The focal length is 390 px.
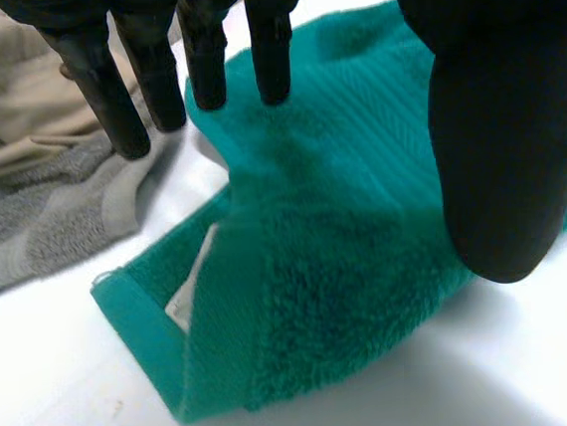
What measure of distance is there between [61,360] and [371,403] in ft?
0.447

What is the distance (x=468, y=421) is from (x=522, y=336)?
3.3 centimetres

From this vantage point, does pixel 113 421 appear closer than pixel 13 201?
Yes

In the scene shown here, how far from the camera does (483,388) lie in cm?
11.3

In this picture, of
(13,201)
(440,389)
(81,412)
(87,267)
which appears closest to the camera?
(440,389)

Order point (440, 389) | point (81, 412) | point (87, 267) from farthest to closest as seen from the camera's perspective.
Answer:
point (87, 267) → point (81, 412) → point (440, 389)

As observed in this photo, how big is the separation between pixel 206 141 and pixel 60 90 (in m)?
0.123

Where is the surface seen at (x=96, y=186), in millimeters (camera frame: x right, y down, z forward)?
(-127, -18, 264)

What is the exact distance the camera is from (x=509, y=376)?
0.372ft

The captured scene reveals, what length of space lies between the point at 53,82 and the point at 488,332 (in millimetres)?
318

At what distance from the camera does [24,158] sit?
0.269 metres

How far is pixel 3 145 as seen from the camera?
0.265 meters

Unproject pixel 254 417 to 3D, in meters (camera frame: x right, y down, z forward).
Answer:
(-0.009, 0.065, 0.121)

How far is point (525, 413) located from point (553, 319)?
32mm

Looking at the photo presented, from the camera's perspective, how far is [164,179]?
0.811 ft

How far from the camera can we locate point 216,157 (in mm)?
249

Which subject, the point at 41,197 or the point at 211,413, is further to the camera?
the point at 41,197

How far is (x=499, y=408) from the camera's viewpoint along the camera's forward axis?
0.355 ft

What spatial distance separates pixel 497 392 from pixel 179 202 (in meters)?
0.178

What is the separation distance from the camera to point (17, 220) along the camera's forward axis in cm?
26.1

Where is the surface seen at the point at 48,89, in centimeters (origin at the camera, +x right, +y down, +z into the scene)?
(-17.1, -9.0, 28.1)

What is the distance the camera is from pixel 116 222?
0.698 ft
